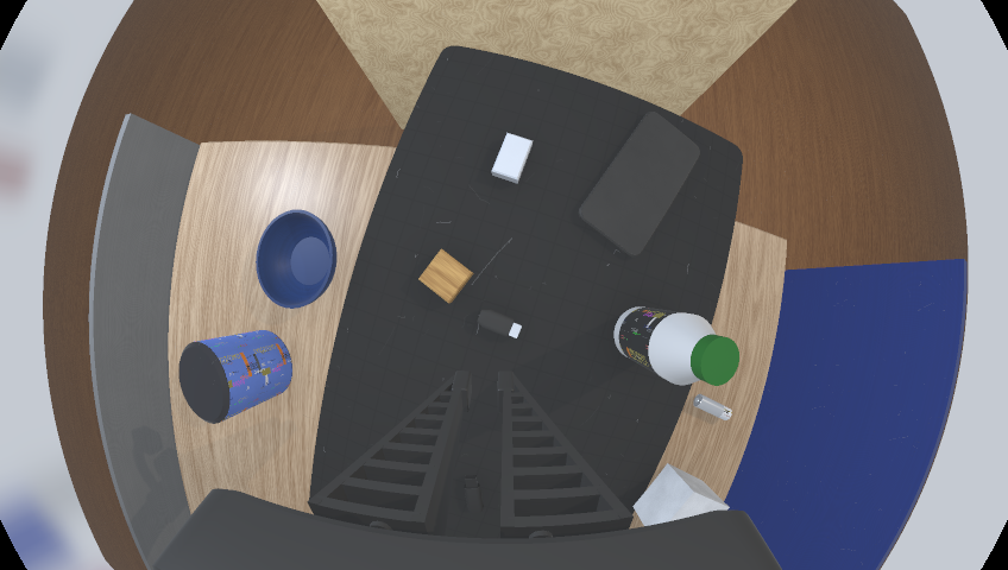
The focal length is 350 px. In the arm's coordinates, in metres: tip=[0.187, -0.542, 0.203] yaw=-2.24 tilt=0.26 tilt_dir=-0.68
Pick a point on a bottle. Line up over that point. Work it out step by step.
Bottle: pixel (676, 346)
Where the gripper would land: (495, 334)
Error right in the image: about 0.120 m
Error up in the image: about 0.004 m
Image right, in the arm's axes = (cos(yaw), sin(yaw)) = (cos(-2.24), sin(-2.24)) = (-0.620, -0.784)
Image up, in the arm's axes = (-sin(yaw), cos(yaw)) = (0.784, -0.620)
Move = error right * image right + error up * image up = 0.120 * (-0.620, -0.784) + 0.004 * (0.784, -0.620) = (-0.071, -0.097) m
New position = tip + move = (0.187, -0.542) + (-0.071, -0.097) = (0.116, -0.639) m
Distance to move = sqrt((-0.071)^2 + (-0.097)^2) = 0.120 m
Already lined up (within 0.02 m)? 0.120 >= 0.02, so no
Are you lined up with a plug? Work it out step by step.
Plug: pixel (498, 323)
Where the gripper would land: (495, 334)
Error right in the image: about 0.003 m
Error up in the image: about 0.011 m
Image right, in the arm's axes = (cos(yaw), sin(yaw)) = (cos(-2.24), sin(-2.24)) = (-0.620, -0.784)
Image up, in the arm's axes = (-sin(yaw), cos(yaw)) = (0.784, -0.620)
Move = error right * image right + error up * image up = 0.003 * (-0.620, -0.784) + 0.011 * (0.784, -0.620) = (0.007, -0.009) m
New position = tip + move = (0.187, -0.542) + (0.007, -0.009) = (0.194, -0.551) m
Distance to move = sqrt(0.007^2 + (-0.009)^2) = 0.011 m
Lined up (within 0.02 m)? 0.011 < 0.02, so yes
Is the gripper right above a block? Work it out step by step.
Block: pixel (446, 276)
Where the gripper would land: (495, 334)
Error right in the image: about -0.042 m
Error up in the image: about 0.053 m
Image right, in the arm's axes = (cos(yaw), sin(yaw)) = (cos(-2.24), sin(-2.24)) = (-0.620, -0.784)
Image up, in the arm's axes = (-sin(yaw), cos(yaw)) = (0.784, -0.620)
Move = error right * image right + error up * image up = -0.042 * (-0.620, -0.784) + 0.053 * (0.784, -0.620) = (0.068, 0.000) m
New position = tip + move = (0.187, -0.542) + (0.068, 0.000) = (0.255, -0.542) m
Distance to move = sqrt(0.068^2 + 0.000^2) = 0.068 m
Lined up (within 0.02 m)? 0.068 >= 0.02, so no
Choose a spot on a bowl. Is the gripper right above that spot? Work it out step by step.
Bowl: pixel (296, 259)
Where the gripper would land: (495, 334)
Error right in the image: about -0.207 m
Error up in the image: about 0.073 m
Image right, in the arm's axes = (cos(yaw), sin(yaw)) = (cos(-2.24), sin(-2.24)) = (-0.620, -0.784)
Image up, in the arm's axes = (-sin(yaw), cos(yaw)) = (0.784, -0.620)
Move = error right * image right + error up * image up = -0.207 * (-0.620, -0.784) + 0.073 * (0.784, -0.620) = (0.186, 0.117) m
New position = tip + move = (0.187, -0.542) + (0.186, 0.117) = (0.373, -0.425) m
Distance to move = sqrt(0.186^2 + 0.117^2) = 0.220 m
Lined up (within 0.02 m)? 0.220 >= 0.02, so no
